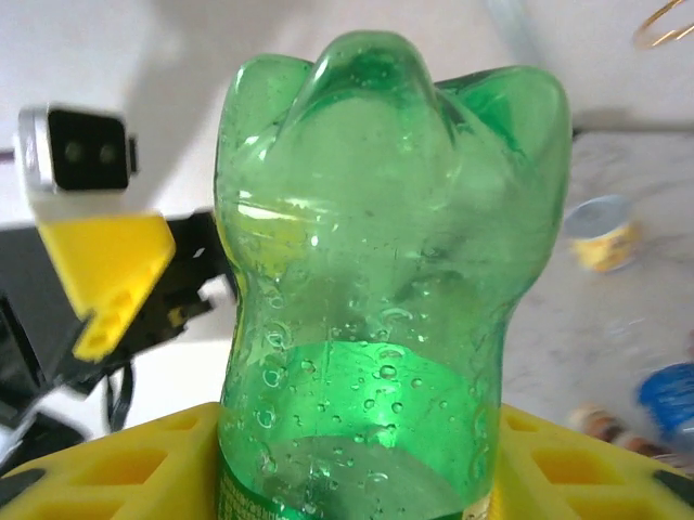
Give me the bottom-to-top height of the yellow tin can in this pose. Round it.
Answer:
about 6 cm
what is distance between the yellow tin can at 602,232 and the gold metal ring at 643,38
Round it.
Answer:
about 30 cm
